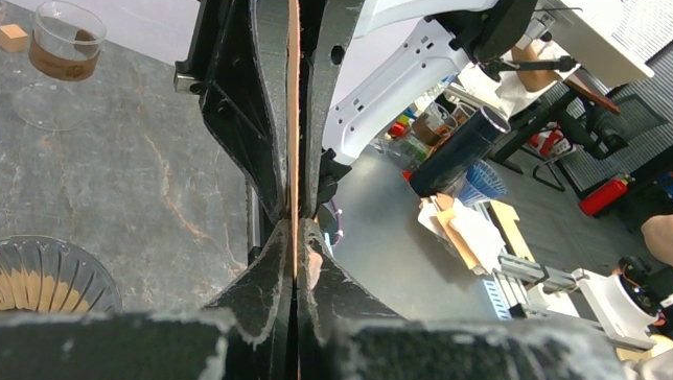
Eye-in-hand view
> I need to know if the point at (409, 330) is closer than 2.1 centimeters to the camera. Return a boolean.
False
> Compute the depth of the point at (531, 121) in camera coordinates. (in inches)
Around 150.9 inches
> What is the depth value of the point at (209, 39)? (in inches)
Around 8.7 inches
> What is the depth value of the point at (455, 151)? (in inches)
Around 34.3 inches
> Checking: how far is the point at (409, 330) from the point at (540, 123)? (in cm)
Around 423.6 centimeters
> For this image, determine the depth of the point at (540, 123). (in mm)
Around 3876 millimeters
